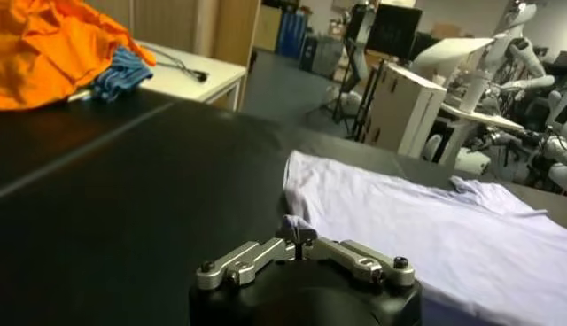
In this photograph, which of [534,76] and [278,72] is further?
[278,72]

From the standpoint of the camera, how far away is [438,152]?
238.1cm

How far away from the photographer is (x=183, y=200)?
370 millimetres

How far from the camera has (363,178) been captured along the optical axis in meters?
0.521

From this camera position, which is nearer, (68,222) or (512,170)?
(68,222)

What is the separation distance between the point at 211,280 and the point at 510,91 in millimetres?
3014

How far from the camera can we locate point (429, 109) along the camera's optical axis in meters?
1.299

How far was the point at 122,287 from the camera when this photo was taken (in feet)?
0.813

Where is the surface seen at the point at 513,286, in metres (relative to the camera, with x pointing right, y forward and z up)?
(0.280, 0.351, -0.149)

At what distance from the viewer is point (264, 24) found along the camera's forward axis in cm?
684.6

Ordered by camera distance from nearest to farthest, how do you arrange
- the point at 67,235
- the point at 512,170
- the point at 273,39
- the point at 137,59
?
the point at 67,235
the point at 137,59
the point at 512,170
the point at 273,39

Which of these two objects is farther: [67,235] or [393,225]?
[393,225]

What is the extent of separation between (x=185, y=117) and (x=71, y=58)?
23.2cm

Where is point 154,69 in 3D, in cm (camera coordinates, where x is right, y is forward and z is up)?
(-39.4, 88.1, 28.7)

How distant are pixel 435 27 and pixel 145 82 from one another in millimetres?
6766

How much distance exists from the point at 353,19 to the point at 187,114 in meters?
2.952

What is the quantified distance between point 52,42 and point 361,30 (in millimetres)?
2882

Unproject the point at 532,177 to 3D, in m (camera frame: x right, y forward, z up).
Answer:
(1.754, 2.030, -0.096)

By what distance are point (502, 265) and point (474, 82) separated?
46.76 inches

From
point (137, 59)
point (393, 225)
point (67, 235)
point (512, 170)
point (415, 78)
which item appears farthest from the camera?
point (512, 170)

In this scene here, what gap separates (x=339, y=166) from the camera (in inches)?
21.28

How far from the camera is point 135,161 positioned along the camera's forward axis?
423 mm

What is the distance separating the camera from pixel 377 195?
481 millimetres
